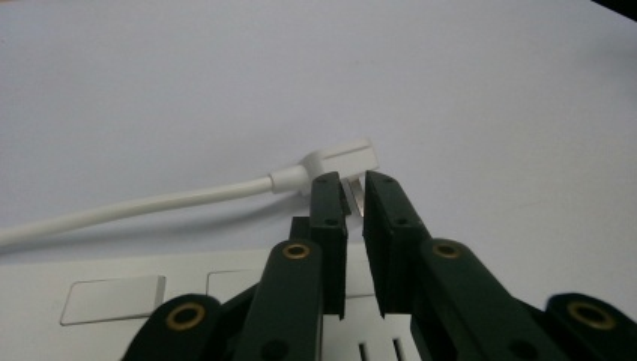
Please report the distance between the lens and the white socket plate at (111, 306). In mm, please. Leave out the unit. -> 106
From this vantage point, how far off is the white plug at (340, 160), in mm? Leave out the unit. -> 151
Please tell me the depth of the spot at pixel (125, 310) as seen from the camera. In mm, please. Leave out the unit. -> 106
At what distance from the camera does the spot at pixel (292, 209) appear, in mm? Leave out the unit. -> 171
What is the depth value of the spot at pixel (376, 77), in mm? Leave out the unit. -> 258
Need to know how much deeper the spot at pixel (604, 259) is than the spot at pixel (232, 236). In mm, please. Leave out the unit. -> 24
